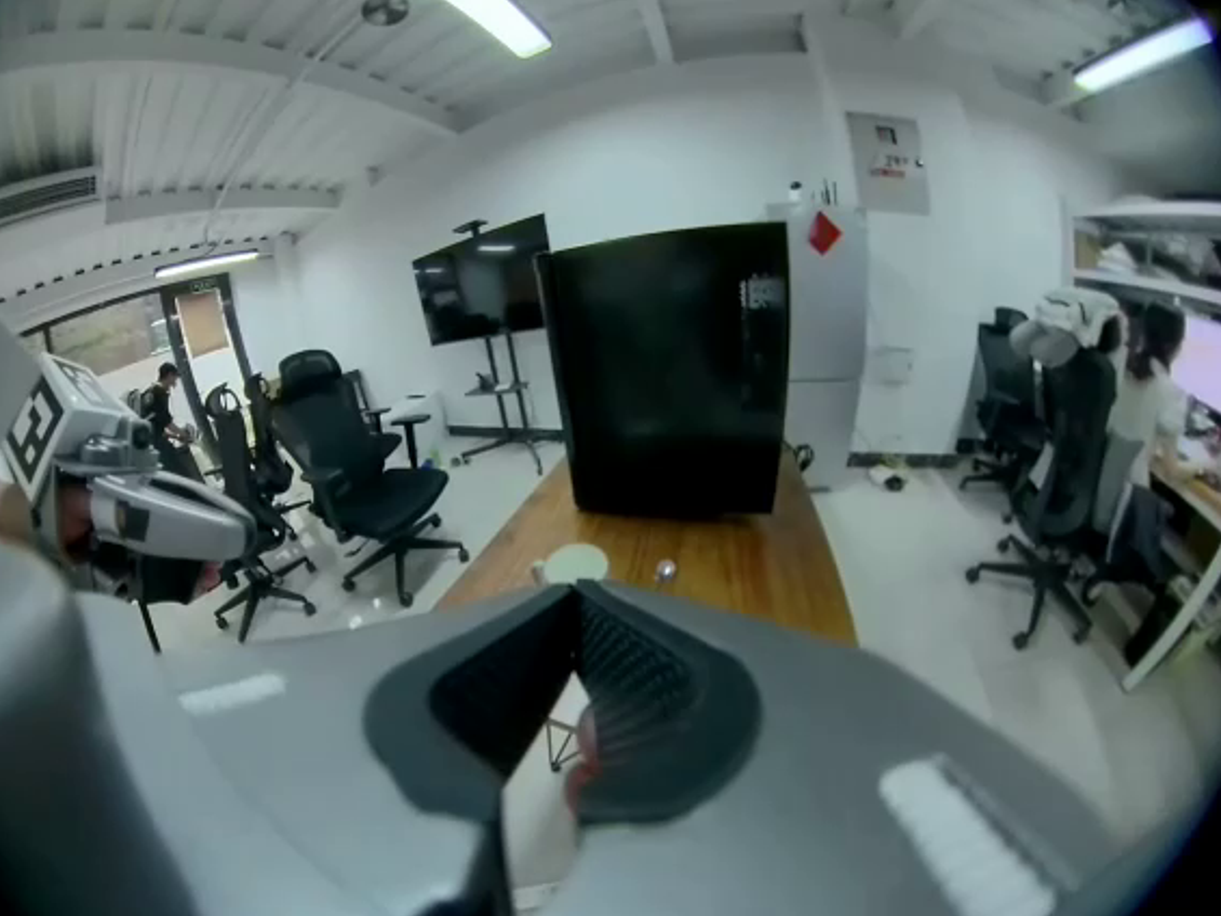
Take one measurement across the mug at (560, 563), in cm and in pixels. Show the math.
Real size ≈ 9.7 cm
Edge pixels: (534, 563), (608, 563)
Apparent size = 608 - 534 = 74 px
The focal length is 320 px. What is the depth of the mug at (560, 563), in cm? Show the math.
Depth = focal length * real size / apparent size = 320 * 9.7 / 74 = 41.9 cm
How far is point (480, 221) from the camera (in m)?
2.02
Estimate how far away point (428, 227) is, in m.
2.35
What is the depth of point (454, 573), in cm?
148.1
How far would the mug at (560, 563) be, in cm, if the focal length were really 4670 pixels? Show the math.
Depth = focal length * real size / apparent size = 4670 * 9.7 / 74 = 612.1 cm
